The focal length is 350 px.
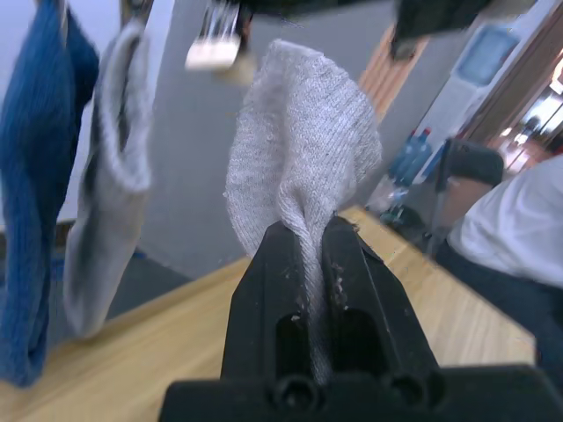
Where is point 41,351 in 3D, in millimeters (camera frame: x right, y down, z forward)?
(-122, 73, 173)

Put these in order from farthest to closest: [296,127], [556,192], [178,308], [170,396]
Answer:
[556,192], [178,308], [296,127], [170,396]

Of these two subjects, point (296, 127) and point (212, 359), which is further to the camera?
point (212, 359)

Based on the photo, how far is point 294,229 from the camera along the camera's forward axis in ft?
0.276

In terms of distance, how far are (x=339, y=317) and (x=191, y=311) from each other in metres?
0.243

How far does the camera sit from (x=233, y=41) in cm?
14.7

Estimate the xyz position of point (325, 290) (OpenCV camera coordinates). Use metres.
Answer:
(0.009, 0.018, 0.074)

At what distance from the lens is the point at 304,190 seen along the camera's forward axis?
0.088 m

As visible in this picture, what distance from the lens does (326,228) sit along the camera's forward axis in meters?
0.082

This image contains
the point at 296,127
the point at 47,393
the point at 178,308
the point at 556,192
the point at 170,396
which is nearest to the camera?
the point at 170,396

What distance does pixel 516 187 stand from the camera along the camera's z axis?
3.026 feet

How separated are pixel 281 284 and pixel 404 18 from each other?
0.126 metres

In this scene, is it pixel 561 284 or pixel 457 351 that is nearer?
pixel 457 351

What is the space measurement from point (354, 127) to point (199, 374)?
0.216 m

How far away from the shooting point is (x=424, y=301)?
432 millimetres

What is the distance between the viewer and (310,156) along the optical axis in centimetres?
9.1

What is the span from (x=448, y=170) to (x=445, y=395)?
44.43 inches

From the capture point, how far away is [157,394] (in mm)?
221

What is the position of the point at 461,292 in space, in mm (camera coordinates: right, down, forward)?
(254, 119, 483)

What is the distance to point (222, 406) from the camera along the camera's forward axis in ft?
0.159

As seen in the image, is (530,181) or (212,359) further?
(530,181)

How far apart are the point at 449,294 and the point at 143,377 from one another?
40.3 cm

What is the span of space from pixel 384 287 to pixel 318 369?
0.071 feet
